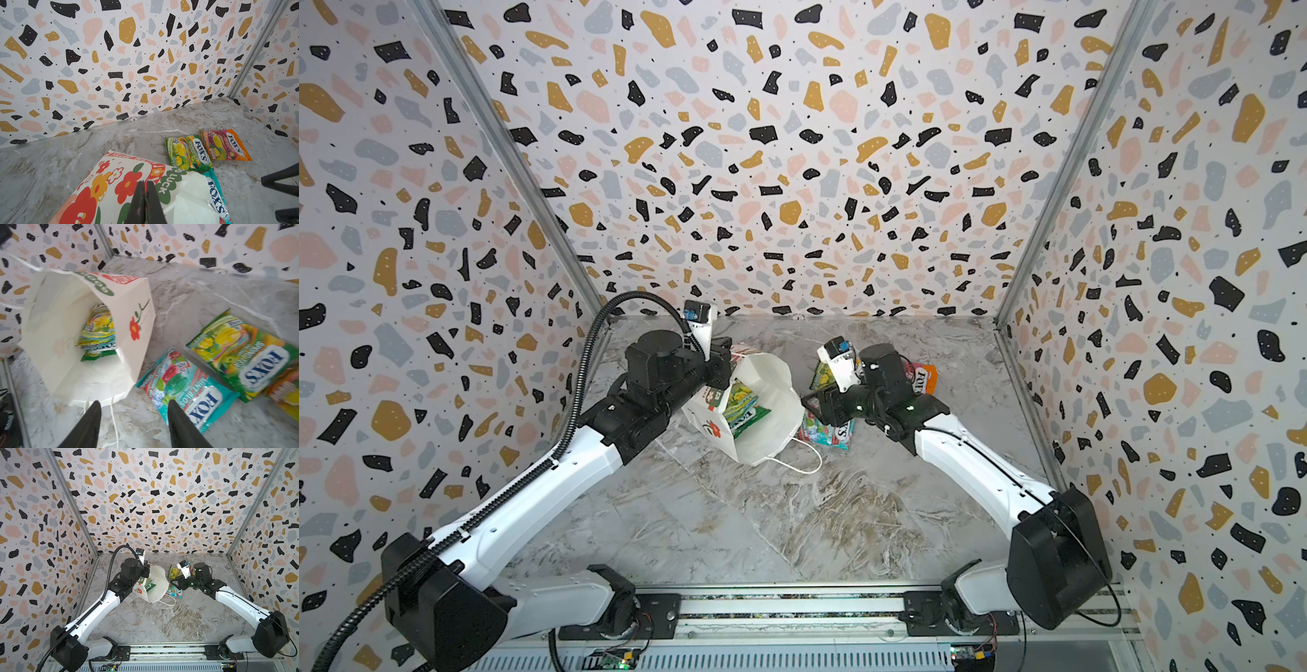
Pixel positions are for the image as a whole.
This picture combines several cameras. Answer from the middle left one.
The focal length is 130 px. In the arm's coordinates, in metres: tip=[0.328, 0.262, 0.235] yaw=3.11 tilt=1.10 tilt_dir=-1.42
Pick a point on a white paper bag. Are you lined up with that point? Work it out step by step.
White paper bag: at (55, 340)
Where the gripper would land if lowered straight down: (168, 419)
Offset right in the image ≈ -0.187 m
Offset up in the image ≈ 0.127 m
Image right, in the arm's axes = (cos(yaw), sin(yaw)) = (cos(3.11), sin(3.11)) = (-1.000, 0.032)
Image up, in the arm's axes = (-sin(yaw), cos(yaw)) = (-0.032, -1.000)
Move = offset right * image right + offset up * image up = -0.187 * (-1.000, 0.032) + 0.127 * (-0.032, -1.000) = (0.183, -0.133) m
Goal = tip + move = (0.328, 0.262) + (0.183, -0.133) = (0.511, 0.129) m
Length of the move = sqrt(0.183^2 + (-0.133)^2) = 0.226 m
Lined up (within 0.02 m)? 0.226 >= 0.02, so no
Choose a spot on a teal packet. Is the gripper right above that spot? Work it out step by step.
Teal packet: at (186, 390)
Where the gripper would land if lowered straight down: (168, 419)
Offset right in the image ≈ 0.049 m
Offset up in the image ≈ 0.044 m
Image right, in the arm's axes = (cos(yaw), sin(yaw)) = (cos(3.11), sin(3.11)) = (-1.000, 0.032)
Image up, in the arm's axes = (-sin(yaw), cos(yaw)) = (-0.032, -1.000)
Move = offset right * image right + offset up * image up = 0.049 * (-1.000, 0.032) + 0.044 * (-0.032, -1.000) = (-0.050, -0.042) m
Goal = tip + move = (0.328, 0.262) + (-0.050, -0.042) = (0.278, 0.220) m
Length of the move = sqrt((-0.050)^2 + (-0.042)^2) = 0.065 m
Lined up (within 0.02 m)? 0.065 >= 0.02, so no
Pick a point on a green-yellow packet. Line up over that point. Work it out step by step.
Green-yellow packet: at (245, 355)
Where the gripper would land if lowered straight down: (168, 419)
Offset right in the image ≈ 0.167 m
Offset up in the image ≈ 0.093 m
Image right, in the arm's axes = (cos(yaw), sin(yaw)) = (cos(3.11), sin(3.11)) = (-1.000, 0.032)
Image up, in the arm's axes = (-sin(yaw), cos(yaw)) = (-0.032, -1.000)
Move = offset right * image right + offset up * image up = 0.167 * (-1.000, 0.032) + 0.093 * (-0.032, -1.000) = (-0.170, -0.088) m
Goal = tip + move = (0.328, 0.262) + (-0.170, -0.088) = (0.158, 0.174) m
Length of the move = sqrt((-0.170)^2 + (-0.088)^2) = 0.191 m
Lined up to begin with (within 0.02 m)? 0.191 >= 0.02, so no
